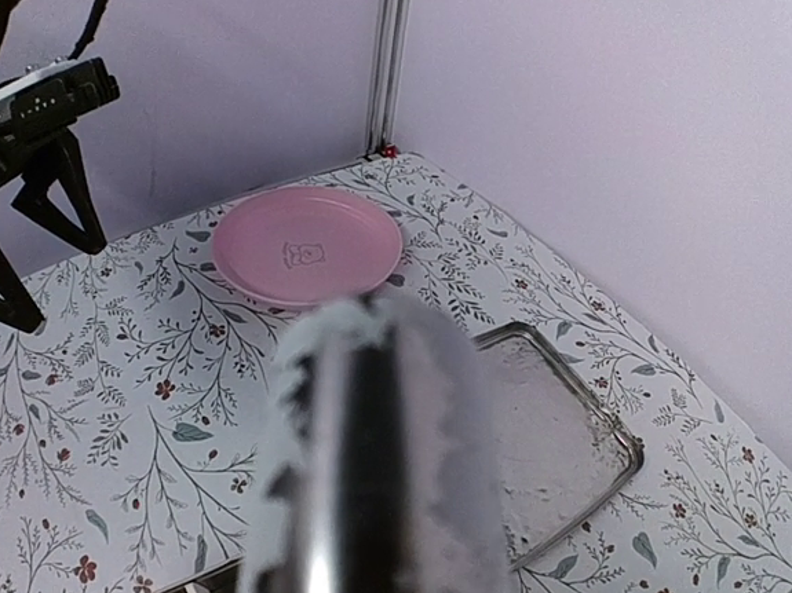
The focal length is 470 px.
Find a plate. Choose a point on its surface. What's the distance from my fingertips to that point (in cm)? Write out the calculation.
Where the fingertips would meet: pixel (387, 548), depth ≈ 9.3 cm
Plate: pixel (298, 248), depth ≈ 49.5 cm
Forward = object depth − fingertip depth = 49.5 − 9.3 = 40.2 cm
Right of the fingertips ≈ -9.0 cm
Down from the fingertips ≈ -11.7 cm
Total distance = √(forward² + right² + down²) = √(40.2² + (-9.0)² + (-11.7)²) = 42.8 cm
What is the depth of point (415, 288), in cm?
47.8
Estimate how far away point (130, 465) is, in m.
0.309
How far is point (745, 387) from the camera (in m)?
0.391
